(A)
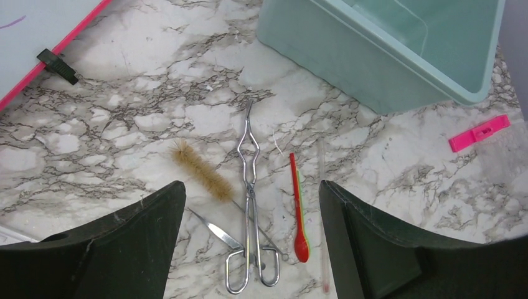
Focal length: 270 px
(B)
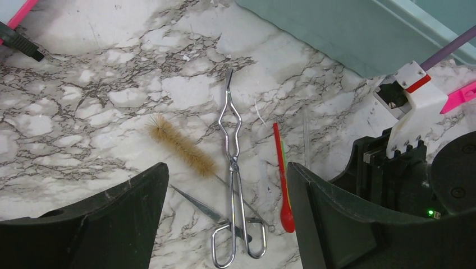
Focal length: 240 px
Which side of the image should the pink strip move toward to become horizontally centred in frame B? left
